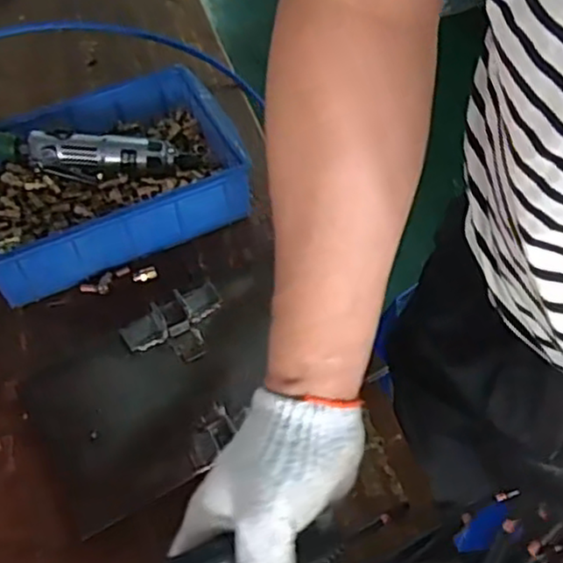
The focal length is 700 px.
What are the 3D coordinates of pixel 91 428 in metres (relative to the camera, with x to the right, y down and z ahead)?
(-0.168, 0.130, 0.623)

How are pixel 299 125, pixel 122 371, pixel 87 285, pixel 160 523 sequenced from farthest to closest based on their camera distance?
pixel 87 285, pixel 122 371, pixel 160 523, pixel 299 125

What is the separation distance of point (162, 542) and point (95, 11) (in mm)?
811

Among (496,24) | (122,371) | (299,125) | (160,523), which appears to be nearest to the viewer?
(496,24)

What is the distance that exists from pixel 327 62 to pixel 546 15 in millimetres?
137

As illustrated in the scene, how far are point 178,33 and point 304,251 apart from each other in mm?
727

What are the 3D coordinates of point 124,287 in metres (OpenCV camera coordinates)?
(-0.162, 0.006, 0.727)

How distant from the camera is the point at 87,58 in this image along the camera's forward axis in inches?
38.00

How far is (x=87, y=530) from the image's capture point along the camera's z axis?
1.888ft

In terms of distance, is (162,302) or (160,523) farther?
(162,302)

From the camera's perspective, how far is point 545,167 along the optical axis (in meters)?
0.294

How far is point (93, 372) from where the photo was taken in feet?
2.151

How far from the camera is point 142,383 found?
2.135 feet

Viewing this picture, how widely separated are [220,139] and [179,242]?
4.85 inches

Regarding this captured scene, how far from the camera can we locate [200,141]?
81.2 cm

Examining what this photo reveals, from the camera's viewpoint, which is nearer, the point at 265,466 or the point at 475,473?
the point at 265,466

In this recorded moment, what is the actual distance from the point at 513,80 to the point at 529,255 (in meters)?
0.086

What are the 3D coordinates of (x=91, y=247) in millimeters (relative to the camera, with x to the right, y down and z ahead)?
(-189, -34, 699)

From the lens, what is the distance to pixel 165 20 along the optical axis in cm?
104.4

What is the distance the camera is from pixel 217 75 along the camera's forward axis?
3.049 feet

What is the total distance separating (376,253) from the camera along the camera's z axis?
0.398 m

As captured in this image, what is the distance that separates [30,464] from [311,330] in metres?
0.351

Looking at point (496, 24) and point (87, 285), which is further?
point (87, 285)
